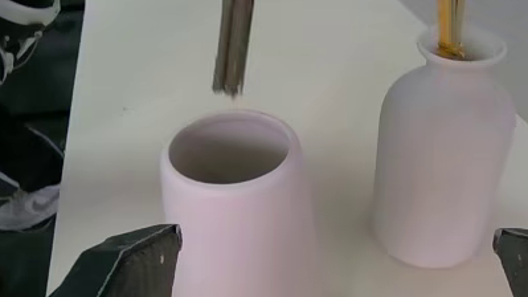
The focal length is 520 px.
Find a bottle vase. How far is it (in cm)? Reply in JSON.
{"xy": [443, 165], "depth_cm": 28.4}
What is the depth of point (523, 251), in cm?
9.4
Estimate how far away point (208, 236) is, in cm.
20.8
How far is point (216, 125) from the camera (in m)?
0.232
